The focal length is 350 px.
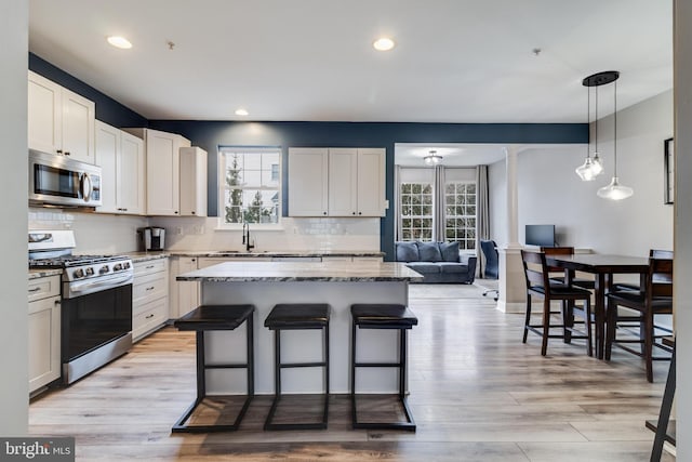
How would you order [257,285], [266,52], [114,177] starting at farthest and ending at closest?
[114,177]
[266,52]
[257,285]

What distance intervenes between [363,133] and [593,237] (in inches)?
145

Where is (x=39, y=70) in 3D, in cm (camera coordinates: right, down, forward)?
(-262, -137, 299)

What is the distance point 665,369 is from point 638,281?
1776 millimetres

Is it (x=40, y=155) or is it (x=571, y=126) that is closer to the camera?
(x=40, y=155)

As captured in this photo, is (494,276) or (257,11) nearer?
(257,11)

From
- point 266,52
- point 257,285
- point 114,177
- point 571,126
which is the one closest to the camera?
point 257,285

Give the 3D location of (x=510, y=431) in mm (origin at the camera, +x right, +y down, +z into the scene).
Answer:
(971, 1178, 2061)

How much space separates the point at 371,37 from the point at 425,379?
269 cm

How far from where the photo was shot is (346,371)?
2.52m

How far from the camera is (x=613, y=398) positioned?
2.44 meters

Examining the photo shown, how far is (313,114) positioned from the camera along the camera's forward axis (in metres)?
4.52

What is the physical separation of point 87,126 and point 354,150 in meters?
2.86

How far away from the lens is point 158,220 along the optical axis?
15.6 ft

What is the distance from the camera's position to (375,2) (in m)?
2.28

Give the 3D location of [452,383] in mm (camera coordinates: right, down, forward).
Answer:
(820, 1173, 2691)

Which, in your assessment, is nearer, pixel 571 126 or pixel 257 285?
pixel 257 285

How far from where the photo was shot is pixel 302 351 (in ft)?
8.14

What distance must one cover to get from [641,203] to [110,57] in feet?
19.1

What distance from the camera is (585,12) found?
2373mm

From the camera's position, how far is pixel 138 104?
164 inches

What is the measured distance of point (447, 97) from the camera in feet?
12.8

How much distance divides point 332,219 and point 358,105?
1.54m
